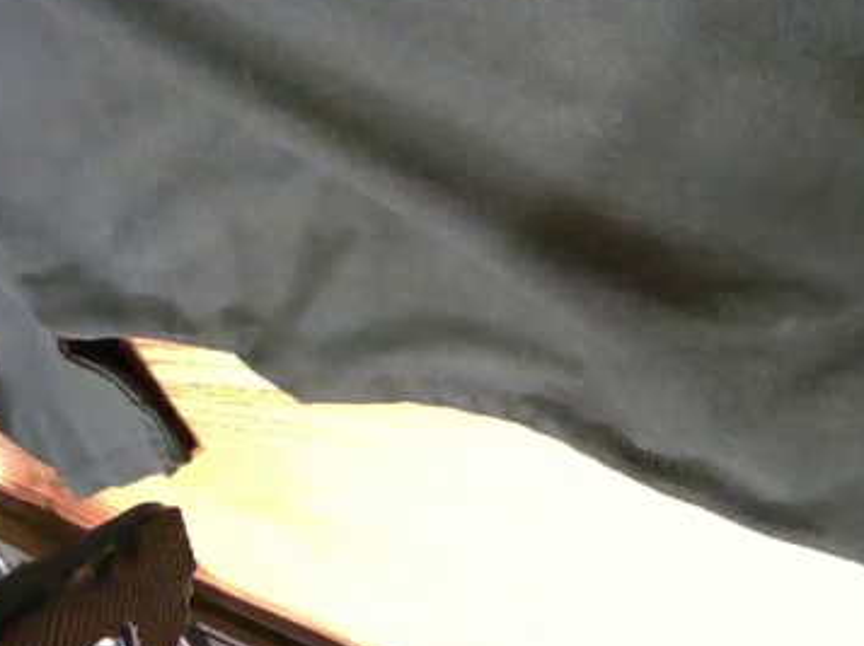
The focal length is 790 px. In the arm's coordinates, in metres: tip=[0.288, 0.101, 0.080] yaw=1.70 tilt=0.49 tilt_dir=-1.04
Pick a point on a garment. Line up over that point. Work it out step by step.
Garment: at (741, 153)
Spot straight below the gripper: (733, 207)
Gap right in the image ~ 0.000 m
Gap up in the image ~ 0.012 m
Image right, in the arm's axes = (cos(yaw), sin(yaw)) = (cos(1.70), sin(1.70)) = (-0.129, 0.992)
Image up, in the arm's axes = (-sin(yaw), cos(yaw)) = (-0.992, -0.129)
Move = gap right * image right + gap up * image up = 0.000 * (-0.129, 0.992) + 0.012 * (-0.992, -0.129) = (-0.012, -0.002) m
Goal = tip + move = (0.288, 0.101) + (-0.012, -0.002) = (0.276, 0.099) m
Distance to move = sqrt((-0.012)**2 + (-0.002)**2) = 0.012 m
Lined up before the move (within 0.02 m)? 0.012 < 0.02, so yes
